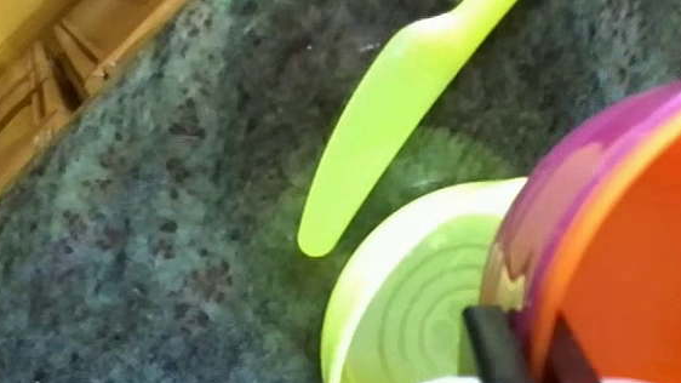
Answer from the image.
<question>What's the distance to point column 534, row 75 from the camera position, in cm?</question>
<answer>28.2 cm.</answer>
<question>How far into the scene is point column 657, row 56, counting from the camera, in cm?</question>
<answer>29.6 cm.</answer>
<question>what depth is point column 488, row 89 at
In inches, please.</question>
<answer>11.0 in.</answer>
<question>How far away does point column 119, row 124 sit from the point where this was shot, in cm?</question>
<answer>24.7 cm.</answer>
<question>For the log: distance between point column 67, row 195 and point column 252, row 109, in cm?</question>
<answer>5.7 cm.</answer>
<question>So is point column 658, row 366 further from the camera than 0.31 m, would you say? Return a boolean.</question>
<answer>False</answer>
